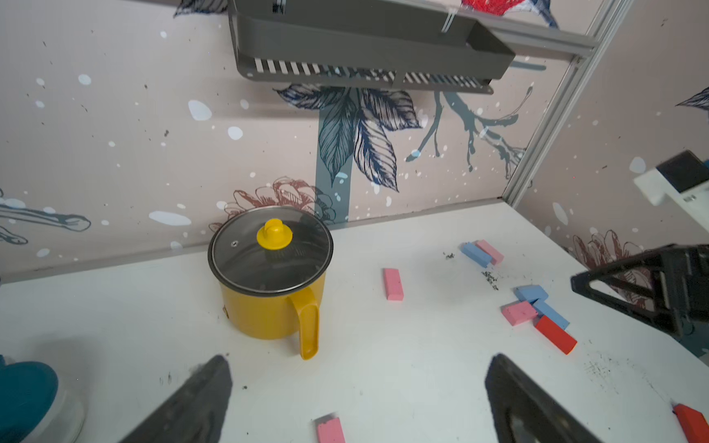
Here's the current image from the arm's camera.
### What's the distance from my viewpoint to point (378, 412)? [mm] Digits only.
378

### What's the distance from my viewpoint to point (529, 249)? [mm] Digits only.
692

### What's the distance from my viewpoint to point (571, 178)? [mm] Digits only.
732

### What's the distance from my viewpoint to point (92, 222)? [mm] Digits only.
468

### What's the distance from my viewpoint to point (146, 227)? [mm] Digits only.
509

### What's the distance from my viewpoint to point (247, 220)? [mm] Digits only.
428

